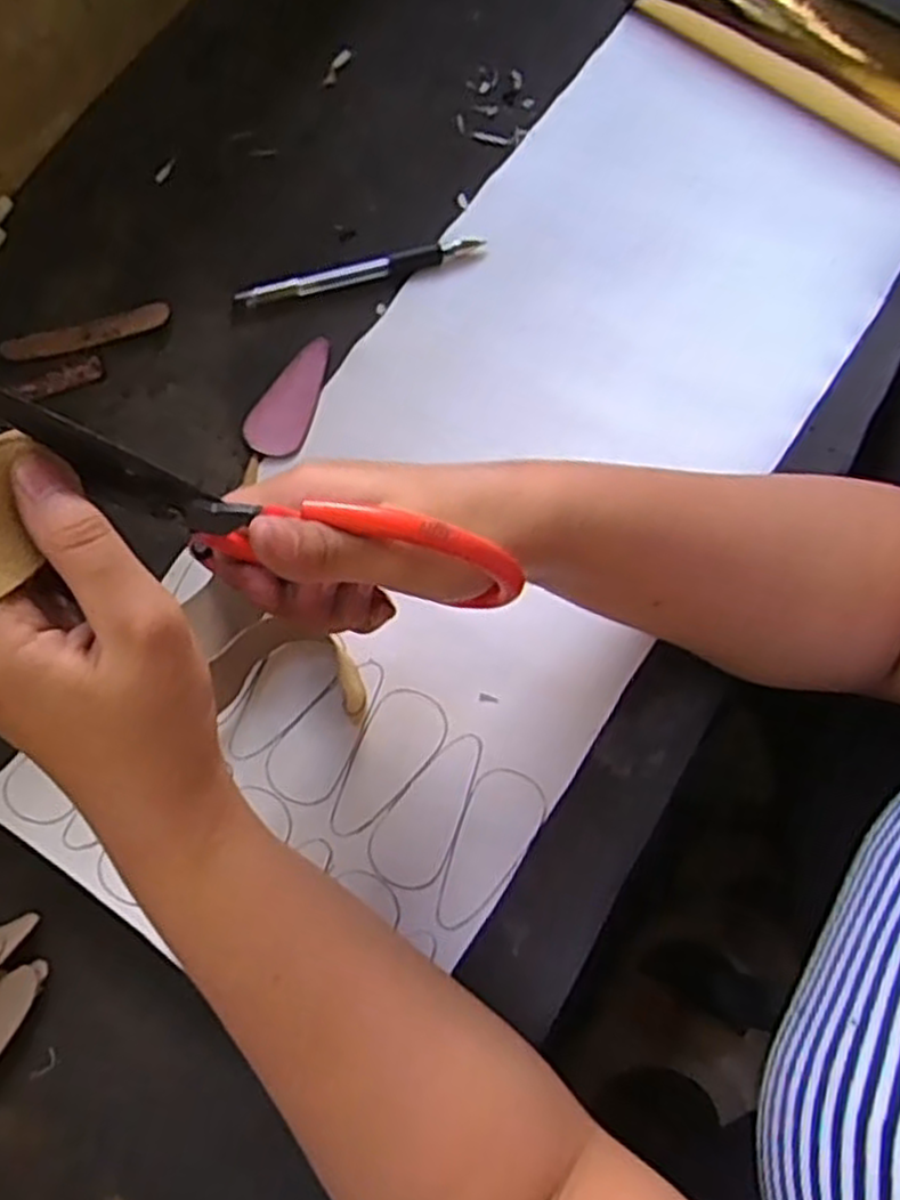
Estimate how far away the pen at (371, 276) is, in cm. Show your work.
Edge pixels: (234, 305), (485, 246)
True size parallel to the image plane ~ 13.7 cm
Apparent size = sqrt((485 - 234)**2 + (305 - 246)**2) = 258 px
Focal length ~ 850 px
Distance from the camera = focal length * true size / apparent size = 850 * 13.7 / 258 = 45.1 cm
